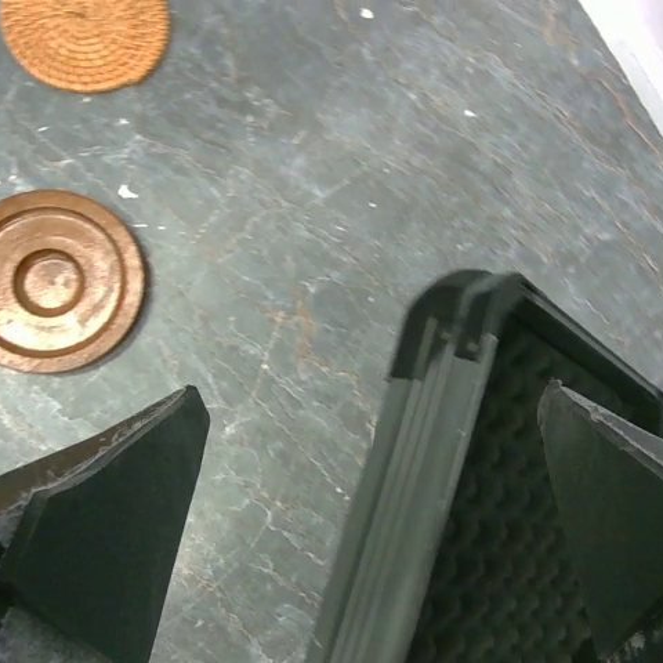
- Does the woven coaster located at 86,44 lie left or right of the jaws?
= left
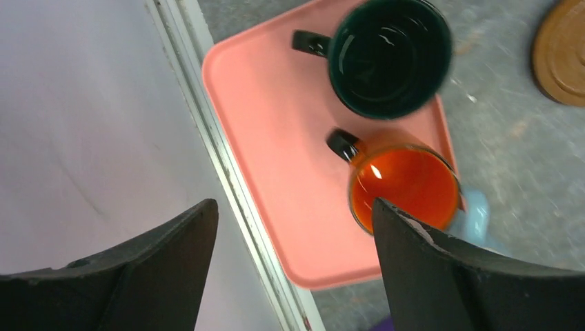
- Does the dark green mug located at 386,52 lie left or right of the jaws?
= right
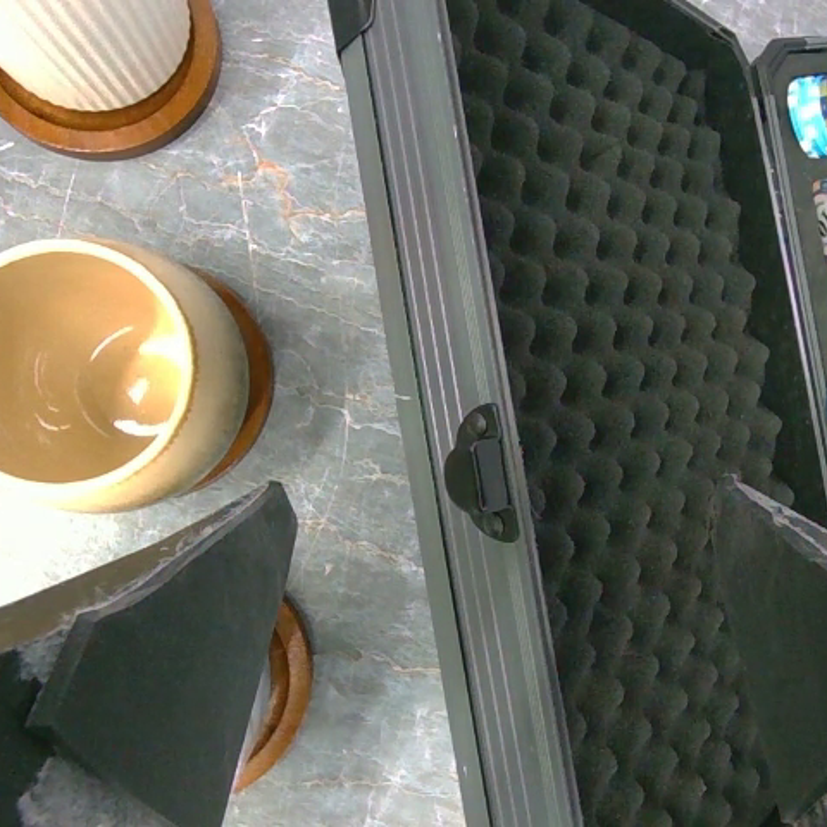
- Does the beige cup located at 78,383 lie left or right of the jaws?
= left
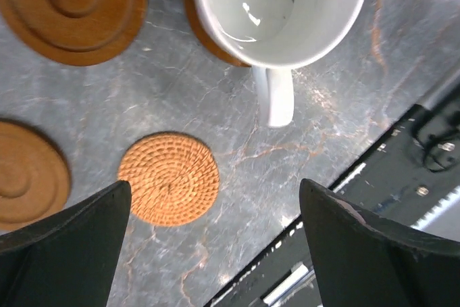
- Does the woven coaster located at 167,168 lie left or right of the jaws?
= left
